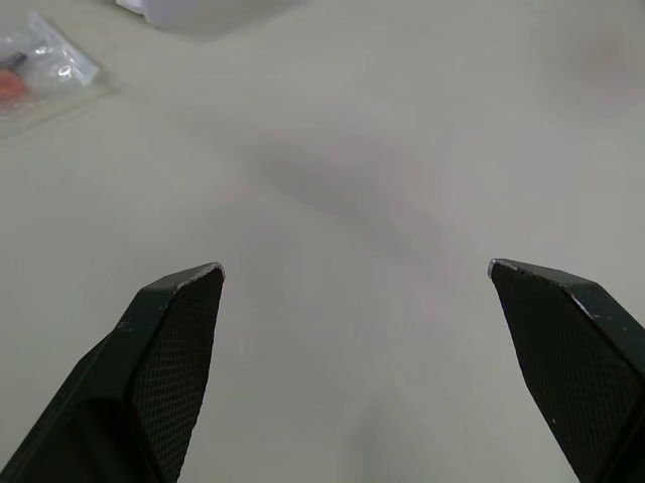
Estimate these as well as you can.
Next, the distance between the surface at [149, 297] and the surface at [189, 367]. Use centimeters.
1.6 centimeters

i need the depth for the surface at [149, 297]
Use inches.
2.8 inches

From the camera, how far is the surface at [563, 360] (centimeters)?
7.1 centimeters

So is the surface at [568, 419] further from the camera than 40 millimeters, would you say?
Yep

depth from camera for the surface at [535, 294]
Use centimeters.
8.1 centimeters

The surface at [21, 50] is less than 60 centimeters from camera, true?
Yep

